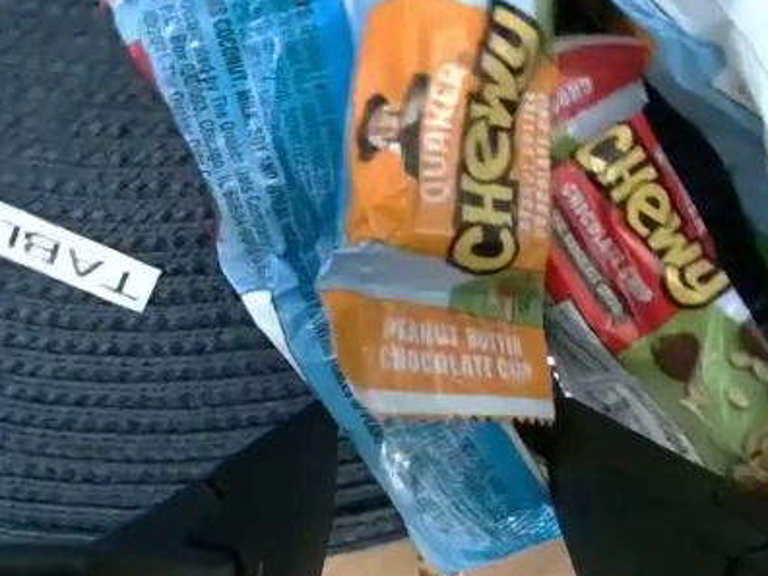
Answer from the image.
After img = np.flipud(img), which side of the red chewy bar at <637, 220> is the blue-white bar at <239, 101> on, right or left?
Left

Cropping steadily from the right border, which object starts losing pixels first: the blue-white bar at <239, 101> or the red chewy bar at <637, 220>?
The red chewy bar

